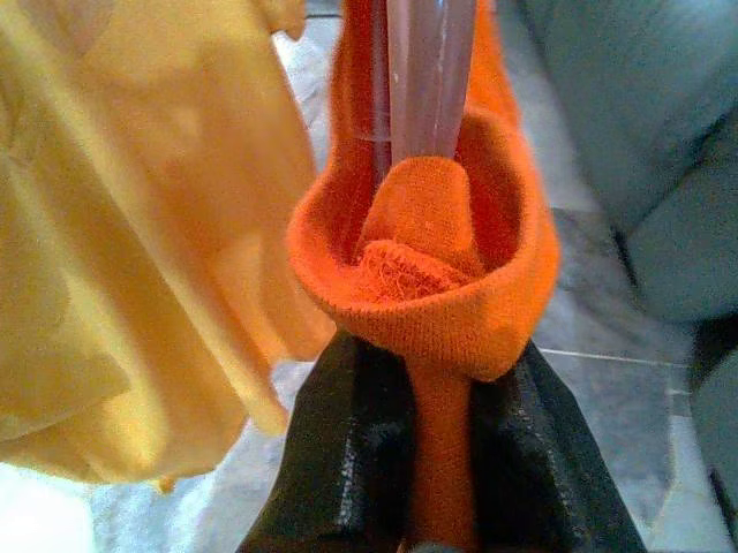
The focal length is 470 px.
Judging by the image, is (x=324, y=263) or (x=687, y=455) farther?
(x=687, y=455)

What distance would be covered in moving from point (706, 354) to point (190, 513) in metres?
0.824

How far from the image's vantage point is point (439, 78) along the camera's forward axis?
0.219ft

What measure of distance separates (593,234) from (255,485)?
0.740 meters

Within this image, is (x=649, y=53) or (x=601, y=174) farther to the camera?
(x=601, y=174)

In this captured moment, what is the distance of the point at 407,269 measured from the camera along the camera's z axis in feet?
0.218

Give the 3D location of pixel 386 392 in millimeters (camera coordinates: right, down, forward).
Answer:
(2, 16, 63)

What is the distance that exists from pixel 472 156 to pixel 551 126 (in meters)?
1.053

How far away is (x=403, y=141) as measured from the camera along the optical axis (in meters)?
0.072

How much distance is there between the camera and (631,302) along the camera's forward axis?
845mm

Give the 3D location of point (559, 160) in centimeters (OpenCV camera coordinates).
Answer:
(39.5, -23.2, 97.1)

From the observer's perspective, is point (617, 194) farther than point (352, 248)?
Yes

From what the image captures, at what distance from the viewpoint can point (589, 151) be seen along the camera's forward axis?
0.885 meters

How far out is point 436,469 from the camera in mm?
64

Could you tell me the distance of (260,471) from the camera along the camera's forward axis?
66.7 centimetres

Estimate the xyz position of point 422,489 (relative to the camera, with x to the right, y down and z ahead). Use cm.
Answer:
(0.7, 3.0, 6.4)

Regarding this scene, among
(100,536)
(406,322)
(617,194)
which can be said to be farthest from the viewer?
(617,194)

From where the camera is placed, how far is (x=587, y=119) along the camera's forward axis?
34.39 inches

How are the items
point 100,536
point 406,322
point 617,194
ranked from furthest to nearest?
1. point 617,194
2. point 100,536
3. point 406,322

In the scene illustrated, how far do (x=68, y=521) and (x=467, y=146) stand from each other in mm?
787

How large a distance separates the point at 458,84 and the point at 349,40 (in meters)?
0.025

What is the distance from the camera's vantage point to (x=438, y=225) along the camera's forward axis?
2.63 inches

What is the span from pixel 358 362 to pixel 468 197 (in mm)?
29
